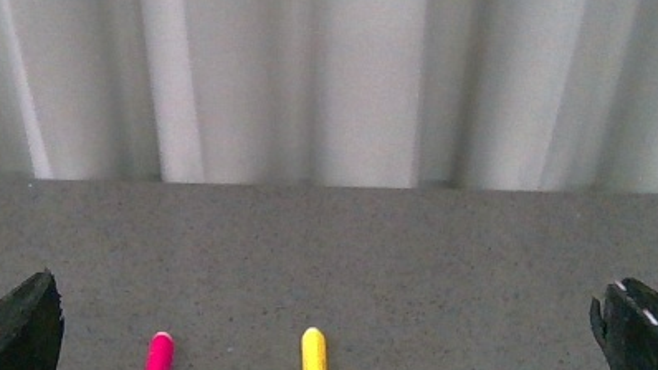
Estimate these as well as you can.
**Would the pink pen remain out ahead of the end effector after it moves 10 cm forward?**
Yes

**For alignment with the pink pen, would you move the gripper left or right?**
Left

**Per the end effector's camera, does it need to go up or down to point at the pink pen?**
Down

